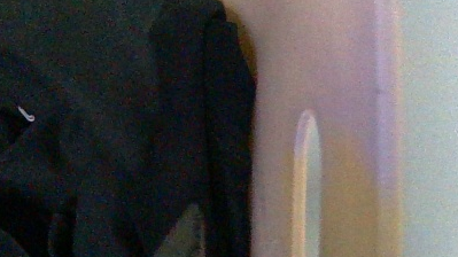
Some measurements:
How far back from the lens is the garment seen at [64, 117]? A rough figure will do. Use a full sentence.
From where the picture was taken, the garment is about 21 centimetres away.

Does the garment lie on the left-hand or right-hand side of the gripper? Use a full sentence.
To line up with the garment, the gripper must shift left.

